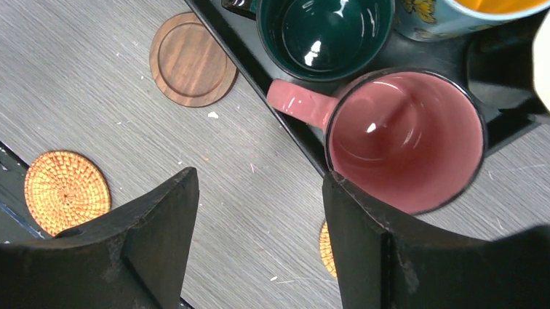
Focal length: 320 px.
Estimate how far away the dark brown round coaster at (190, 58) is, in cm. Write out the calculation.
True size ≈ 8.8 cm
Edges: (160, 28), (215, 101)
Size in the image = √((215 - 160)² + (101 - 28)²) = 91 px
Depth = focal length × true size / size in the image = 320 × 8.8 / 91 = 30.9 cm
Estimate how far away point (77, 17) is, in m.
0.319
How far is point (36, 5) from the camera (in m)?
0.324
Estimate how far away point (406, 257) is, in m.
0.062
